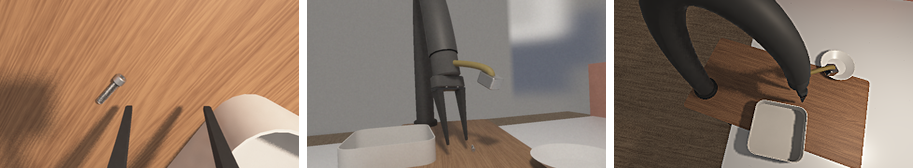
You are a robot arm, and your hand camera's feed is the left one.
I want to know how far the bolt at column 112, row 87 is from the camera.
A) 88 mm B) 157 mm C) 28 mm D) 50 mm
B
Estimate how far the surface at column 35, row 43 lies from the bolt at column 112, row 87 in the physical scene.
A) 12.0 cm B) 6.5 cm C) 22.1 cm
B
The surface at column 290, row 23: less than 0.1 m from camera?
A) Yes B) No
B
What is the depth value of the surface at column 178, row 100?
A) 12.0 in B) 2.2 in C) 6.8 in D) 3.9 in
C
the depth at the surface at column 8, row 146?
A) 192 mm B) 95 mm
A
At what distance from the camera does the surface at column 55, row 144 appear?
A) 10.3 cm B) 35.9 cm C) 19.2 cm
C
